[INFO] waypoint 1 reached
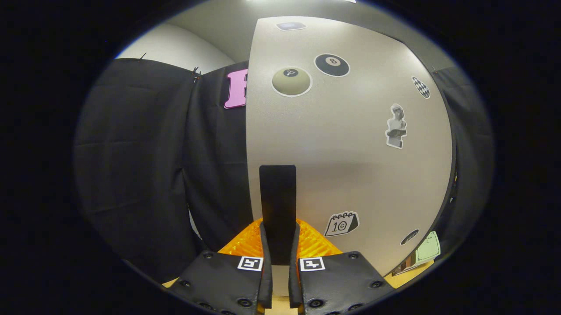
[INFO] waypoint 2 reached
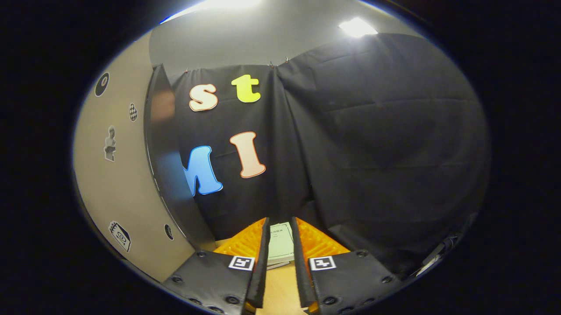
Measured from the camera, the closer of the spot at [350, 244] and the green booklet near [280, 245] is the green booklet near [280, 245].
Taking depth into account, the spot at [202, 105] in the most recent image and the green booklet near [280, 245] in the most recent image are 91 cm apart.
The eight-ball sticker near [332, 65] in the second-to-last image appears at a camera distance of 14 cm.
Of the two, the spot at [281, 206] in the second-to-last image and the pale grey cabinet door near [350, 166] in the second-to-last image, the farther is the pale grey cabinet door near [350, 166] in the second-to-last image.
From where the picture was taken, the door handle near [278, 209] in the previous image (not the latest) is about 12 cm away.
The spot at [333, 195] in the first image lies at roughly 16 cm from the camera.
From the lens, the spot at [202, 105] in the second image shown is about 68 cm away.
